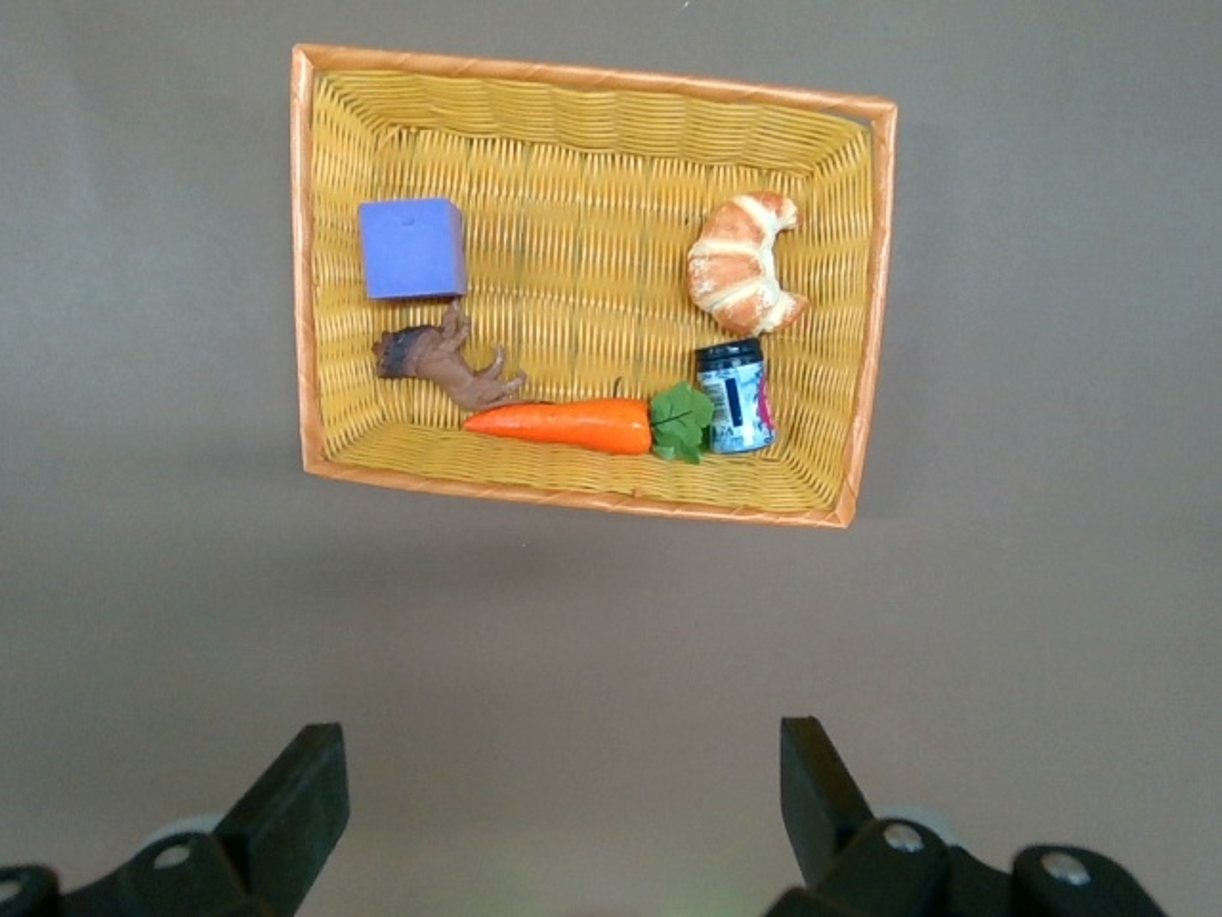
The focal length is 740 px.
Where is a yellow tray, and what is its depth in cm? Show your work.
Position in the image: (871, 289)
Opposite edges: (294, 262), (883, 315)
Size in pixels = sqrt((883 - 294)^2 + (315 - 262)^2) = 591 px
True size ≈ 39.9 cm
Depth = focal length * true size / size in pixels = 740 * 39.9 / 591 = 50.0 cm
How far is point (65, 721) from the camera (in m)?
0.630
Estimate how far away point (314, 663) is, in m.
0.615
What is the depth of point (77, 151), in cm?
54.7
